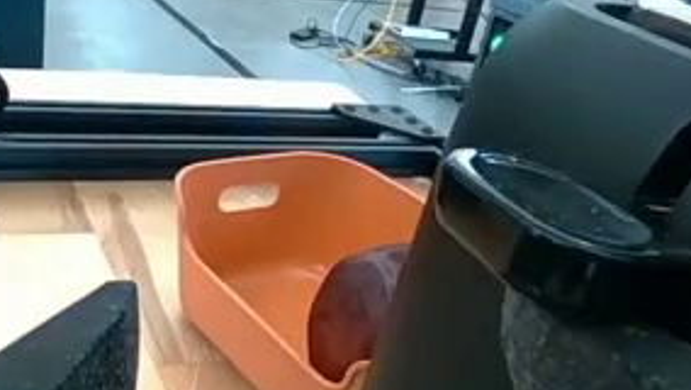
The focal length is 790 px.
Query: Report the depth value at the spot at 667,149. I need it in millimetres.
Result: I'd say 115 millimetres.
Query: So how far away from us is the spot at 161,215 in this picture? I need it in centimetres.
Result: 41.1 centimetres, roughly.
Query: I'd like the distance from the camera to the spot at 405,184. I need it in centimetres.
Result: It's roughly 52.0 centimetres from the lens.
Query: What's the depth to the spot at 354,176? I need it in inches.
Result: Approximately 14.6 inches.
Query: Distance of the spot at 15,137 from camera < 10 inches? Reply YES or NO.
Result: NO
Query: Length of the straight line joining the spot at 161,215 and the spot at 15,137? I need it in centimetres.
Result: About 9.4 centimetres, straight-line.
